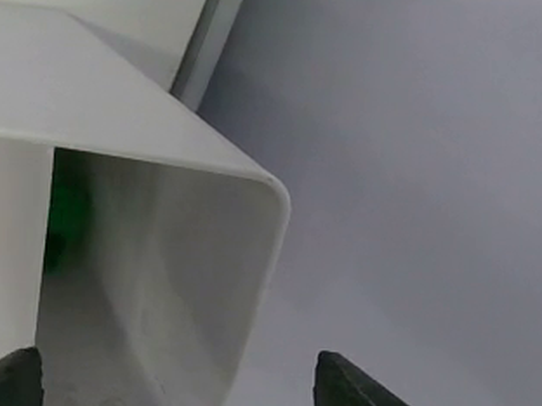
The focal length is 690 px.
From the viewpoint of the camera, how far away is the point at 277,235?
154 millimetres

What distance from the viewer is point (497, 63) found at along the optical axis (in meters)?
0.221

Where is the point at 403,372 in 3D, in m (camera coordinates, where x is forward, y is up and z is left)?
(0.229, -0.057, -0.044)

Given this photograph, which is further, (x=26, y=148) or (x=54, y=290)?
(x=54, y=290)

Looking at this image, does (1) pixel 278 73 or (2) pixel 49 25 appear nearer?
(2) pixel 49 25

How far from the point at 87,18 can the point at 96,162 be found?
51 millimetres

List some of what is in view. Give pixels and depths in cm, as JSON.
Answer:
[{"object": "white divided container", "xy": [152, 127], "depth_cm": 15.5}]

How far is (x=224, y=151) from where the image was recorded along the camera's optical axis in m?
0.154

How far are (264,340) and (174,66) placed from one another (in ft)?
0.383

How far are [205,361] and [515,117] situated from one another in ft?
0.382

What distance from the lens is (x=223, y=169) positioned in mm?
146

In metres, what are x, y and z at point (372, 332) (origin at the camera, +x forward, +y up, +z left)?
(0.240, -0.046, -0.035)

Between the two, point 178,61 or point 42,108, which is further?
point 178,61

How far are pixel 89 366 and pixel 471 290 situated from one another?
4.83 inches

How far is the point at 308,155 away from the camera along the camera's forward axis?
27.6 centimetres

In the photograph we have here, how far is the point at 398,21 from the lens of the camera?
9.92 inches

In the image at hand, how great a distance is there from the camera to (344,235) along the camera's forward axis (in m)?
0.256

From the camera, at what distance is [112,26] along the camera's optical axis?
0.253 metres
